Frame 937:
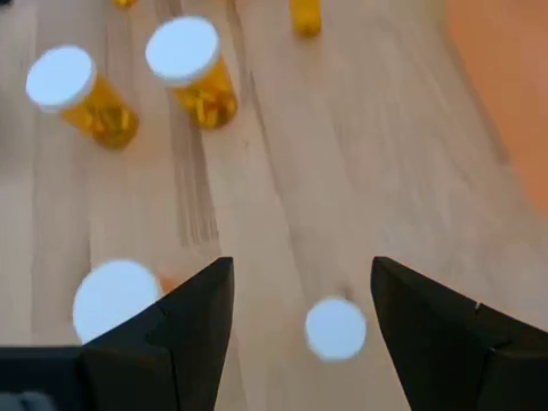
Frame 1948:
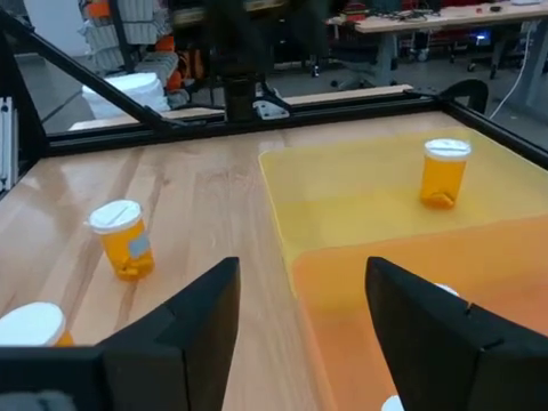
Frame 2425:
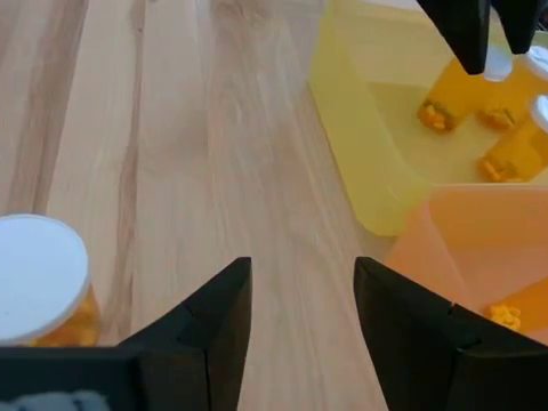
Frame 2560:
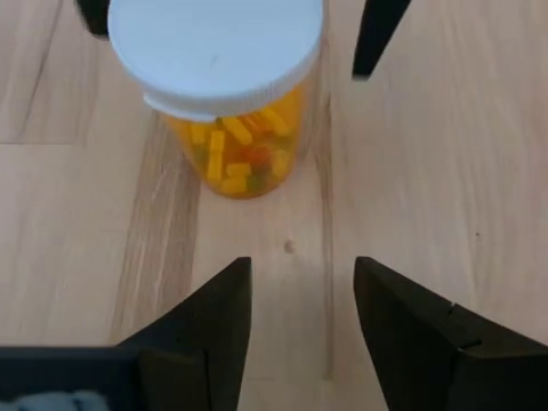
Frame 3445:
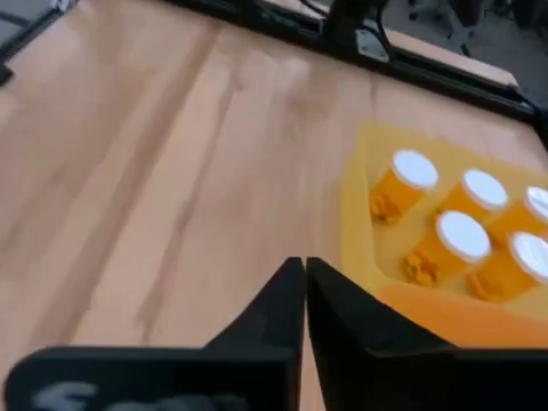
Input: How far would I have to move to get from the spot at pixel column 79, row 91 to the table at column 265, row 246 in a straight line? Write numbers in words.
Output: twenty-five centimetres
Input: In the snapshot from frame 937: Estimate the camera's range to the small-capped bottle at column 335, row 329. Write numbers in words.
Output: seventeen centimetres
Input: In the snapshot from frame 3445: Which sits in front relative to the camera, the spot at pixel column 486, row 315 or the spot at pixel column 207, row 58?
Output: the spot at pixel column 486, row 315
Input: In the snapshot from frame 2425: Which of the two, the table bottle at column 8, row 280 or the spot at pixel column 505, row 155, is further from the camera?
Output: the spot at pixel column 505, row 155
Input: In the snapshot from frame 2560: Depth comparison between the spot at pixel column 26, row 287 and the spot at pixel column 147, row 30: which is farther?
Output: the spot at pixel column 26, row 287
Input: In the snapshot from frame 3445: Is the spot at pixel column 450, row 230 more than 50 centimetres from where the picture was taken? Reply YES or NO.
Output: NO
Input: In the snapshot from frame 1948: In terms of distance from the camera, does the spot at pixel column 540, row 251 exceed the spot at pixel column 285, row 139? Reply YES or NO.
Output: NO
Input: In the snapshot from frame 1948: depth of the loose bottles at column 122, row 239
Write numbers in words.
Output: thirty-two centimetres
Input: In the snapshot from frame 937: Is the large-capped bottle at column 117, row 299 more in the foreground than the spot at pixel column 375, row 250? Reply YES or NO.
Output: YES
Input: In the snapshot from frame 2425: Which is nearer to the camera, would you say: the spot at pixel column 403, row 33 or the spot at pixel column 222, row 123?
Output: the spot at pixel column 222, row 123
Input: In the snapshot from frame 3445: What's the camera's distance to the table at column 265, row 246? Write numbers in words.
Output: thirty-three centimetres
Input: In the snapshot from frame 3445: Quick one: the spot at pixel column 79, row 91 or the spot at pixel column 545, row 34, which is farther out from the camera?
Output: the spot at pixel column 545, row 34
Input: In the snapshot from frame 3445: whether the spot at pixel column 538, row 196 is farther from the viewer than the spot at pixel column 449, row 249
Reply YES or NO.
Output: YES
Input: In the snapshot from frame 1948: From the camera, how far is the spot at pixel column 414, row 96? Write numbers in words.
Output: seventy-one centimetres
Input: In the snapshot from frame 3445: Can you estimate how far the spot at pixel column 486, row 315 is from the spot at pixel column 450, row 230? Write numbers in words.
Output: seven centimetres
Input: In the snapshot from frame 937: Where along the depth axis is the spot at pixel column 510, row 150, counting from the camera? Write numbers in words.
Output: twenty-four centimetres
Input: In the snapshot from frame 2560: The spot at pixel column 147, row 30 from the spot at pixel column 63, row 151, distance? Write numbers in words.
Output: nine centimetres
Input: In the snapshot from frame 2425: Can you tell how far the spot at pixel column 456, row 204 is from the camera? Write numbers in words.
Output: twenty-one centimetres
